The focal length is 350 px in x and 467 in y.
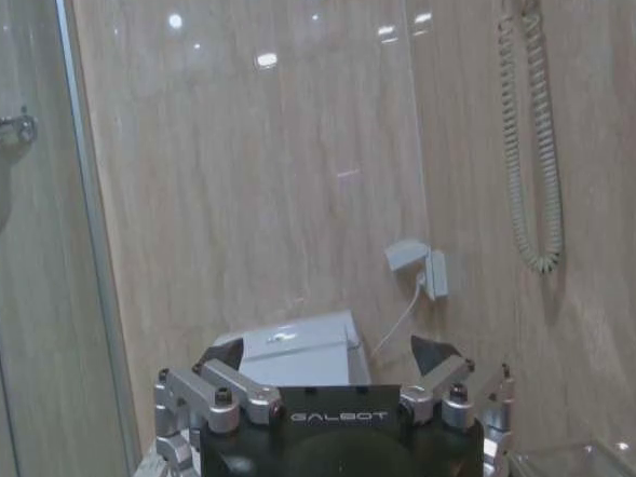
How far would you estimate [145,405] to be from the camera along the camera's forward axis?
108.4cm

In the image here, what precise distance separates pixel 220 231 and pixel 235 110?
263mm

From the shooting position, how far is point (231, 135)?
3.282 feet

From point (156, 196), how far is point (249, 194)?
281 mm

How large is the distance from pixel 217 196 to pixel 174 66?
30.5 cm

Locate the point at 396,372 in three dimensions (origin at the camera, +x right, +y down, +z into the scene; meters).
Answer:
(0.228, 0.291, 1.011)

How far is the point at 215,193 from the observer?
101.1 cm

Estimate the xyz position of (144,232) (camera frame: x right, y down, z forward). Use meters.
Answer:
(-0.515, -0.014, 1.029)

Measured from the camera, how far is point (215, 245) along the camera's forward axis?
1.017 meters

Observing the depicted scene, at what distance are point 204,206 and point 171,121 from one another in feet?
0.683

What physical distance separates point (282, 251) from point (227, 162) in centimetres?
25.0

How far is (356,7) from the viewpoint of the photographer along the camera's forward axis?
95.8cm

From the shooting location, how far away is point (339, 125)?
3.202 ft

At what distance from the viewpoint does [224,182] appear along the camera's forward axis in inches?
39.66

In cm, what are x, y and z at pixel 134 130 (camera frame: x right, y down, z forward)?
(-53.6, -23.8, 101.5)

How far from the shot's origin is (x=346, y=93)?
97.0 centimetres

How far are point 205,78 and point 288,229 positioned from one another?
1.315ft

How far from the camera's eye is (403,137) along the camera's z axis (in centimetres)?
96.5
